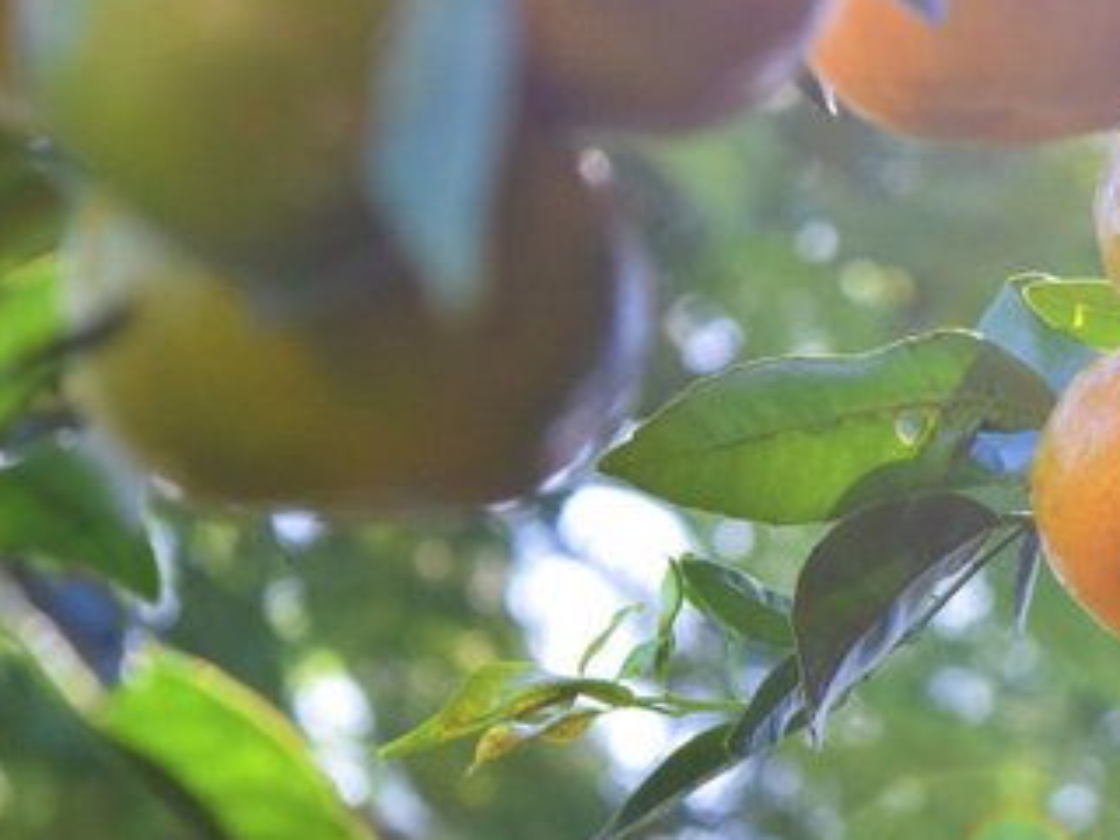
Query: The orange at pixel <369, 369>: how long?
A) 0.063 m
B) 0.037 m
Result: A
